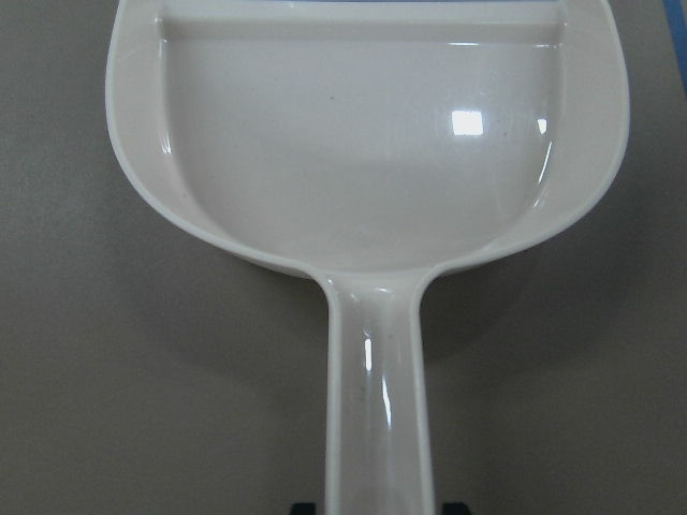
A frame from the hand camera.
- Compute the depth of point column 308, row 439 in camera coordinates. In millimeters, please. A rough figure will do.
- It's about 216 mm away.
- For this image, determine the depth of point column 259, row 447. In millimeters, please. A rough figure will do.
- It's 215 mm away.
- Which one is farther, camera-wise: point column 192, row 411 or point column 337, row 27?
- That's point column 337, row 27.
- please estimate depth for point column 196, row 414
In millimeters, please. A rough figure will do.
- About 219 mm.
- Give me the depth of point column 359, row 149. In millimeters, please. A rough figure will do.
- Its depth is about 243 mm.
- How far does point column 196, row 414 sit from point column 259, row 447? In millimeters, please. A rough figure will do.
- Around 31 mm.
- How far do you reckon point column 192, row 411 is from point column 527, row 113? In millimeters, please. A rough figure will do.
- Roughly 212 mm in a straight line.
